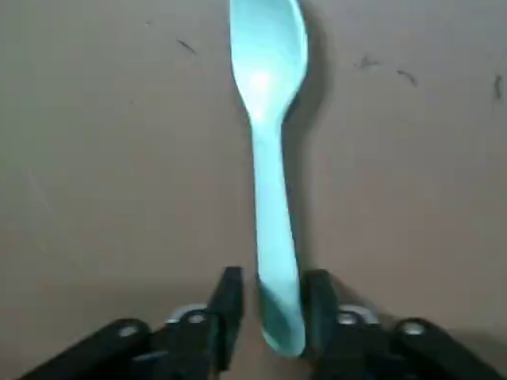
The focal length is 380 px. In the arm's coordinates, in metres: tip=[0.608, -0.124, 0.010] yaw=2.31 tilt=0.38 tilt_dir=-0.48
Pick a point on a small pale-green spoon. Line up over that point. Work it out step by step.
Small pale-green spoon: pixel (268, 74)
Where the gripper would land: (280, 285)
Gap right in the image ≈ 0.000 m
Gap up in the image ≈ 0.086 m
Image right, in the arm's axes = (cos(yaw), sin(yaw)) = (cos(2.31), sin(2.31)) = (-0.674, 0.739)
Image up, in the arm's axes = (-sin(yaw), cos(yaw)) = (-0.739, -0.674)
Move = gap right × image right + gap up × image up = 0.000 × (-0.674, 0.739) + 0.086 × (-0.739, -0.674) = (-0.064, -0.058) m
Target = tip + move = (0.608, -0.124) + (-0.064, -0.058) = (0.544, -0.182) m
Length of the move = √((-0.064)² + (-0.058)²) = 0.086 m
Lined up before moving (within 0.02 m)? 0.086 ≥ 0.02, so no
